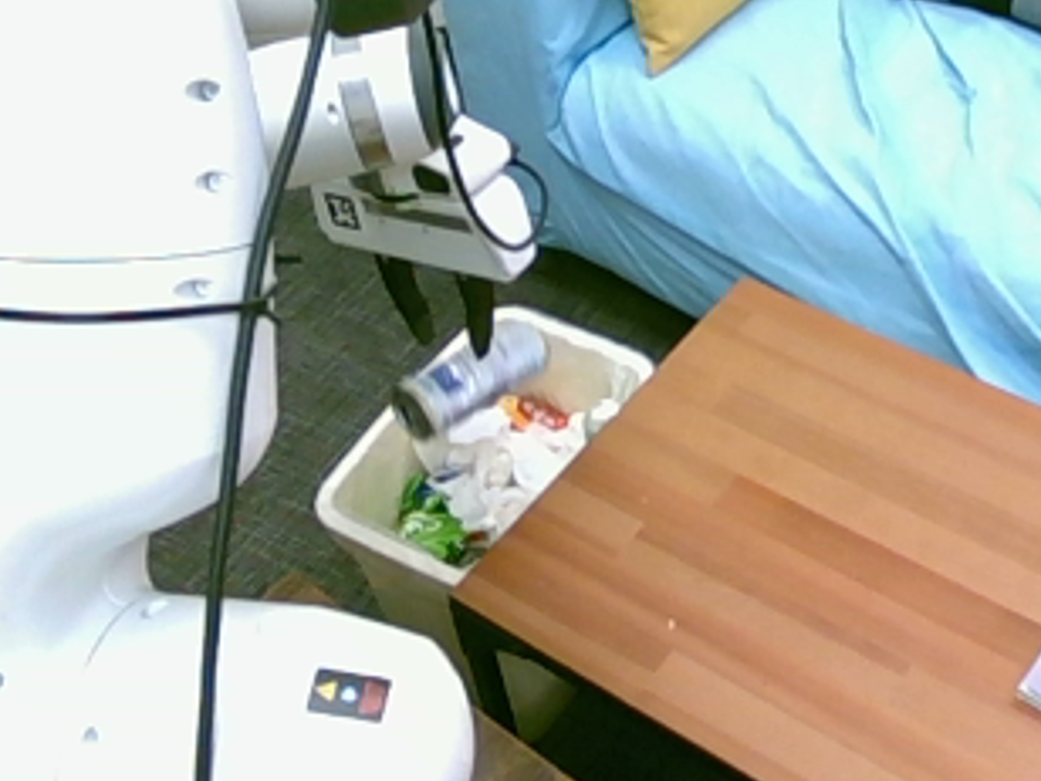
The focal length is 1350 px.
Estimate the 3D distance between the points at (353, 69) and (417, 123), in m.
0.052
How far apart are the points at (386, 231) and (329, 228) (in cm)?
6.6
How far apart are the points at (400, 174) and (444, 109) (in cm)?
11.5
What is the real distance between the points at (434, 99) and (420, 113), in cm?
1.3
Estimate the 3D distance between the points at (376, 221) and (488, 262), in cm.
10.9
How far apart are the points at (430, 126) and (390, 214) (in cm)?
18.9
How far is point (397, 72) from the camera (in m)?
0.879
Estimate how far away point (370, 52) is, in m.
0.881
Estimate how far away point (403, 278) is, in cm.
111.7
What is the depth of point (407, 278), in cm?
111.8
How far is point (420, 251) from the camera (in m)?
1.072
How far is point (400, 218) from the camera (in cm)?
106.2
